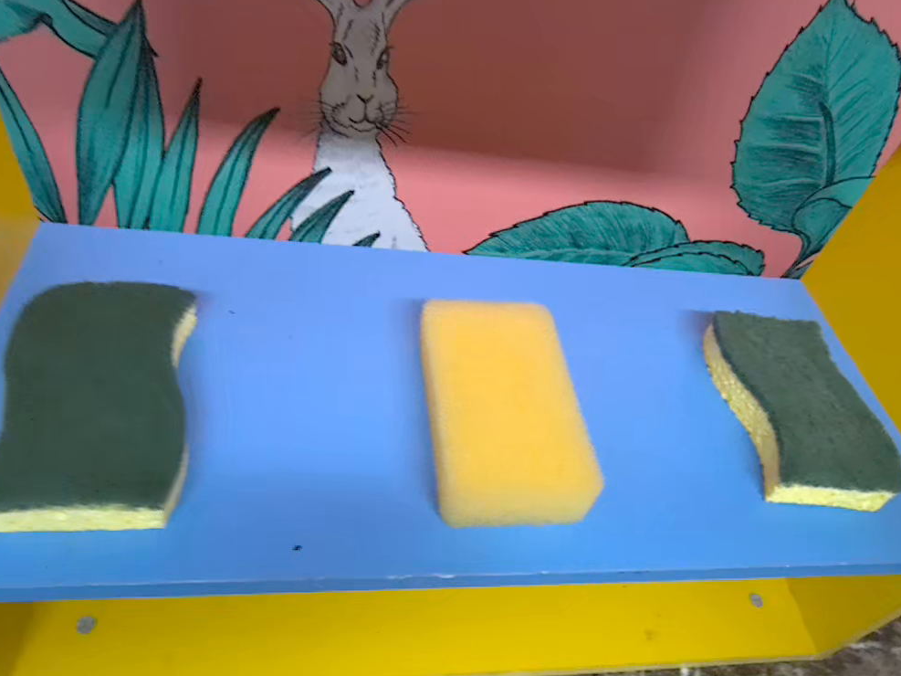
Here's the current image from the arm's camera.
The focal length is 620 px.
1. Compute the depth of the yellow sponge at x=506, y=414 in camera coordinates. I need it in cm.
28.6 centimetres
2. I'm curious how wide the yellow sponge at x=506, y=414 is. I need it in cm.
7.2 centimetres
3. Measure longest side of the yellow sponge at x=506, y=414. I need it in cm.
11.2 centimetres
